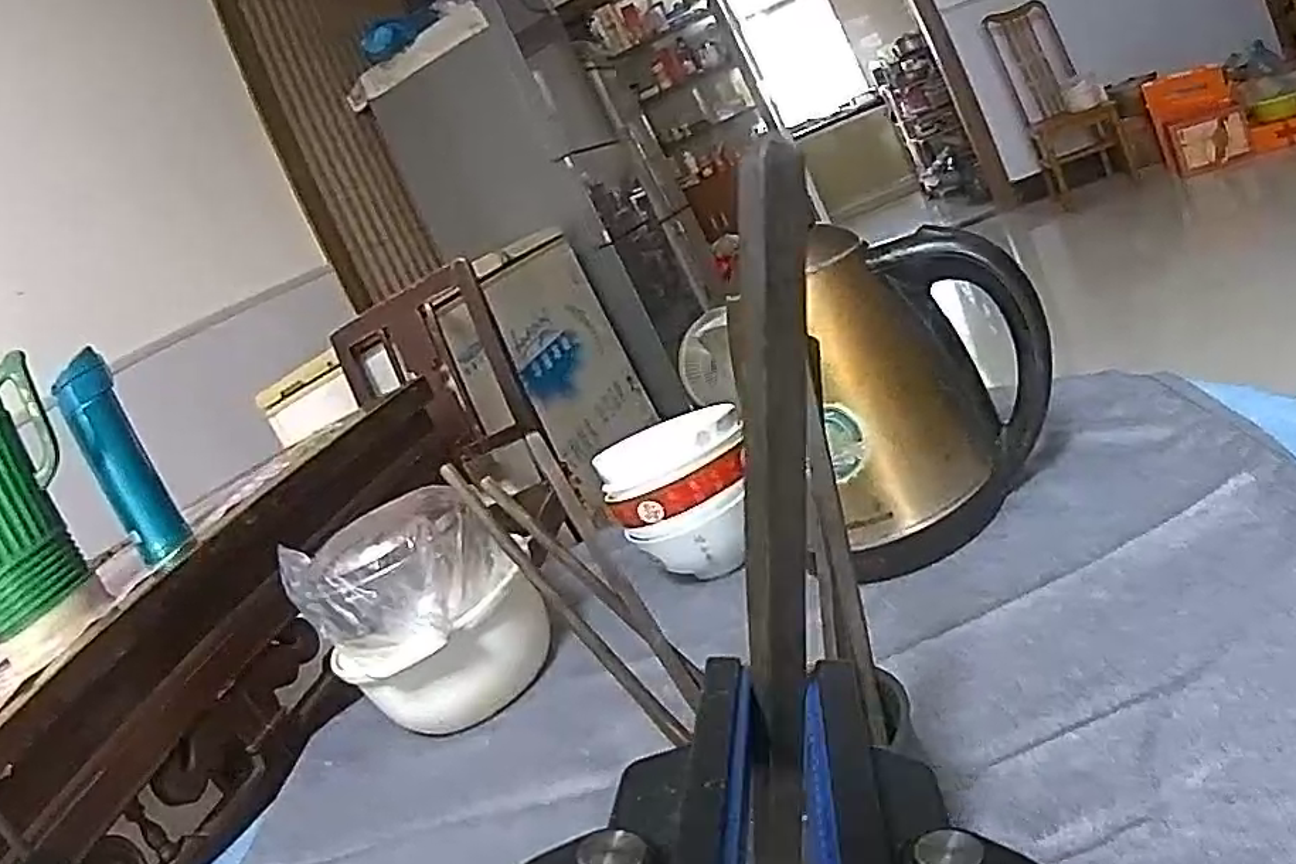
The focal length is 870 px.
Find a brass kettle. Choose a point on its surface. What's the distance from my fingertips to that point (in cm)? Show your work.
Where the fingertips would meet: pixel (772, 692), depth ≈ 12.9 cm
Brass kettle: pixel (928, 459), depth ≈ 51.1 cm
Forward = object depth - fingertip depth = 51.1 - 12.9 = 38.2 cm
Right of the fingertips ≈ 9.6 cm
Down from the fingertips ≈ -3.2 cm
Total distance = sqrt(forward^2 + right^2 + down^2) = sqrt(38.2^2 + 9.6^2 + (-3.2)^2) = 39.5 cm
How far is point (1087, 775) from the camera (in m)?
0.322
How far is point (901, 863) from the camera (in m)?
0.080
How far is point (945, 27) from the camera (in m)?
4.020
